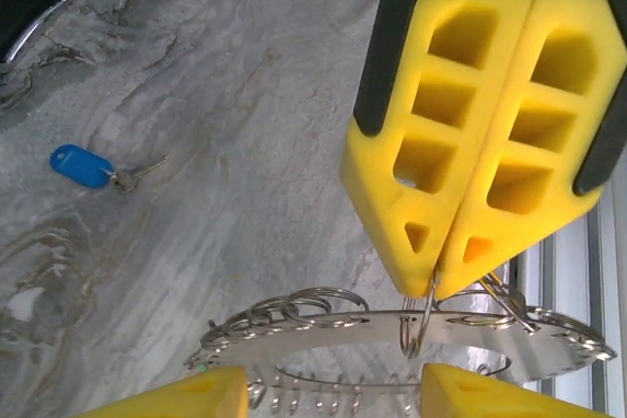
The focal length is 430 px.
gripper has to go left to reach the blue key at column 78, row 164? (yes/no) yes
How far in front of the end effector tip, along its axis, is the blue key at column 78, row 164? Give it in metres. 0.211
